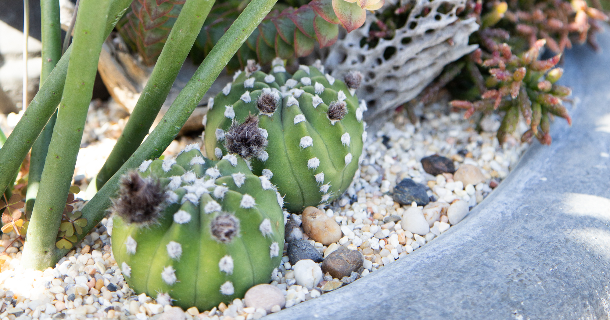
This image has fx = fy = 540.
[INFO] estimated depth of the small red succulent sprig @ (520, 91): 12.3 inches
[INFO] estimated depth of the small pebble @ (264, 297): 7.9 inches
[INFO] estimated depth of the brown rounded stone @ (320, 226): 9.7 inches
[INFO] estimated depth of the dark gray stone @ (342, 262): 8.9 inches
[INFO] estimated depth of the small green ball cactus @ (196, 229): 7.6 inches
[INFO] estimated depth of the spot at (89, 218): 9.1 inches
